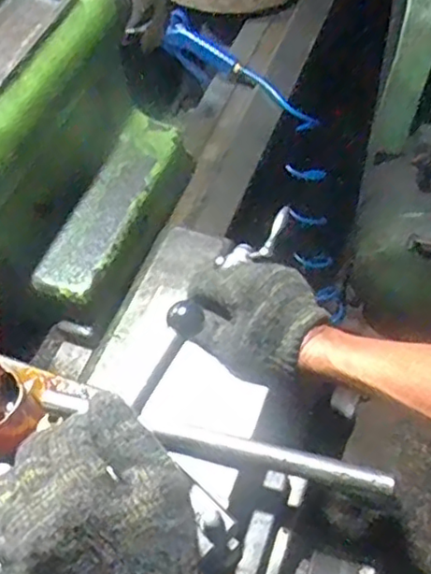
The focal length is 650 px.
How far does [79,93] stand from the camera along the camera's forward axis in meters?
0.759

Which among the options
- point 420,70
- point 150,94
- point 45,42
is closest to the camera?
point 45,42

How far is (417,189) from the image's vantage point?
4.355ft

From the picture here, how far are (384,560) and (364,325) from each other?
547 millimetres

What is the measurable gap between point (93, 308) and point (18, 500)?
415 millimetres

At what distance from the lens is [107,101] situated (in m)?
0.825

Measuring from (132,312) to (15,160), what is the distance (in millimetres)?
216

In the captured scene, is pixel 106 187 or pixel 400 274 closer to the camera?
pixel 106 187

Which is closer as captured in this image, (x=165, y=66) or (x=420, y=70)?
(x=165, y=66)

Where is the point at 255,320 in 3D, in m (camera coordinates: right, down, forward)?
(0.035, 0.029, 0.560)

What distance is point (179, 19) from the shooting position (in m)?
1.003

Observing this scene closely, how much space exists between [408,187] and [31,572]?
1174mm

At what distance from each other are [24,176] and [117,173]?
0.158 meters

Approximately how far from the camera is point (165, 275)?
0.794m

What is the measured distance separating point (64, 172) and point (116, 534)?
0.530m

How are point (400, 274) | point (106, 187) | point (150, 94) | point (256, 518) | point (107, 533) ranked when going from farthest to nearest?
point (400, 274)
point (150, 94)
point (106, 187)
point (256, 518)
point (107, 533)

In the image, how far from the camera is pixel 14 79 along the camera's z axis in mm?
648

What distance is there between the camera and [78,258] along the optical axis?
30.10 inches

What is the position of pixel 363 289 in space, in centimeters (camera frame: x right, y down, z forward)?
(34.6, 0.5, 151.3)

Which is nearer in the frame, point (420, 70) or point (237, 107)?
point (237, 107)

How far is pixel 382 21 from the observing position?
55.12 inches

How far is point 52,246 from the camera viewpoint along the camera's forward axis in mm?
775

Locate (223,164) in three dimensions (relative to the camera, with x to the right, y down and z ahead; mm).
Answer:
(13, -179, 951)
